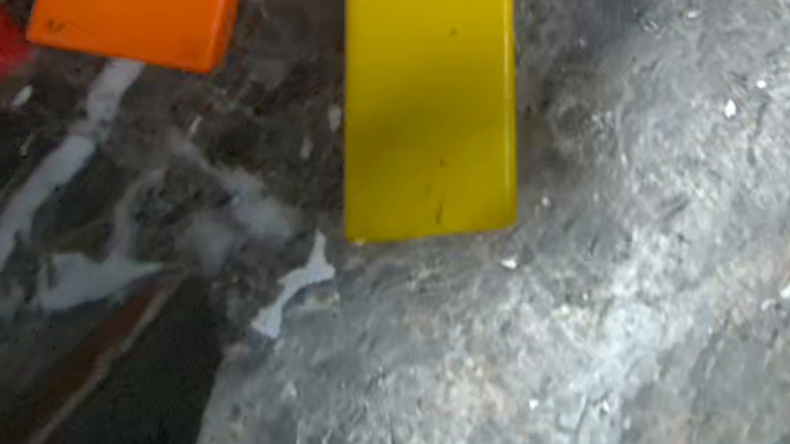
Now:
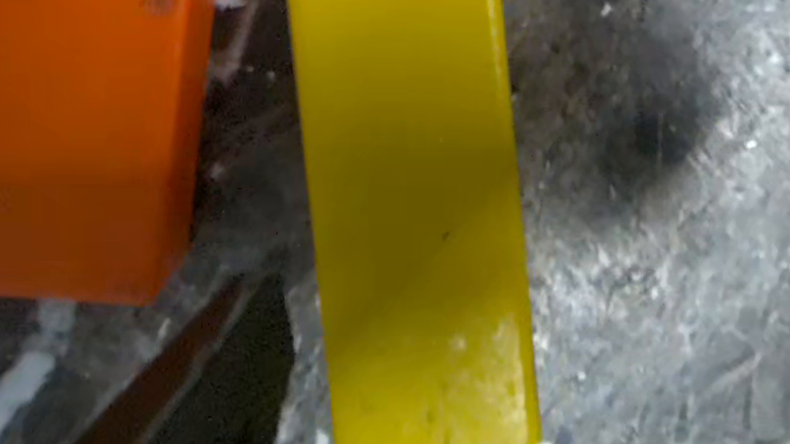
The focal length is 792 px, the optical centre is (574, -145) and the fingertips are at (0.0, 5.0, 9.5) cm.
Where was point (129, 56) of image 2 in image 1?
out of view
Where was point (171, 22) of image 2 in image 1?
out of view
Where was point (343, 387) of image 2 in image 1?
[357, 160]
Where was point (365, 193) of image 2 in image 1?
out of view
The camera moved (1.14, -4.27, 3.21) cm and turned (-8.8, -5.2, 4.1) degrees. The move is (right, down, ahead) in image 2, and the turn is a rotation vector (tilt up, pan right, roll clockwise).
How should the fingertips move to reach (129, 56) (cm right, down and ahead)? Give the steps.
Match in image 1: out of view, so can't triangulate
Depth ≈ 11.0 cm
Right of the camera ≈ -6.2 cm
Down from the camera ≈ 2.6 cm
Offset = (right, down, depth) - fingertips = (-6.2, 2.6, 11.0) - (0.0, 5.0, 9.5) = (-6.2, -2.4, 1.5) cm
If I closed now, would that point be between the fingertips? no
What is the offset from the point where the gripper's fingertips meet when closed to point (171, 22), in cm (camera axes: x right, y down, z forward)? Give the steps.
Match in image 1: out of view, so can't triangulate
Depth ≈ 11.1 cm
Right of the camera = (x - centre x) · depth / focal length = (171 - 574) · 11.1 / 792 = -5.6 cm
Down from the camera = (y - centre y) · depth / focal length = (22 - (-145)) · 11.1 / 792 = 2.3 cm
Offset = (right, down, depth) - fingertips = (-5.6, 2.3, 11.1) - (0.0, 5.0, 9.5) = (-5.6, -2.7, 1.6) cm
If I closed now, would that point be between the fingertips? no
